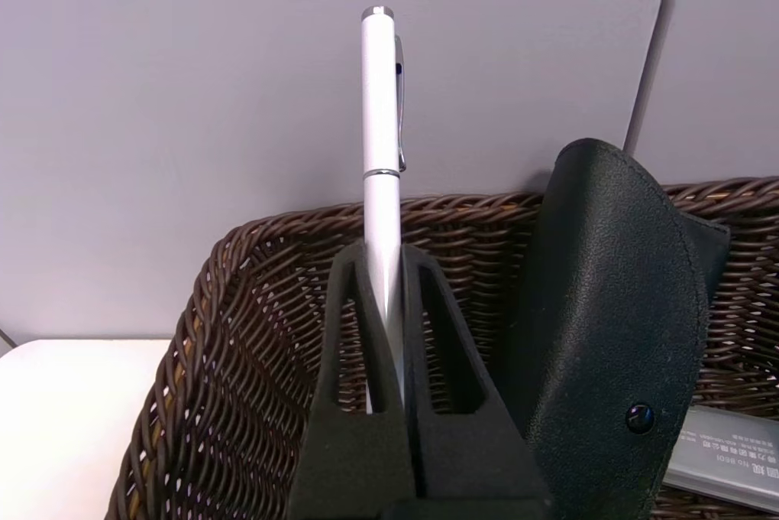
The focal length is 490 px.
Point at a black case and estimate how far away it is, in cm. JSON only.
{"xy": [609, 328], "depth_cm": 16.7}
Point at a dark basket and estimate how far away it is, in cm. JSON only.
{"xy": [224, 320], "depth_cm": 20.8}
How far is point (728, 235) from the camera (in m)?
0.20
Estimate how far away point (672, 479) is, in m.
0.20
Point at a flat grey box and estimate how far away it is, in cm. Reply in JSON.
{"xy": [751, 458], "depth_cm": 19.8}
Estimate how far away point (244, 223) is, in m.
0.25
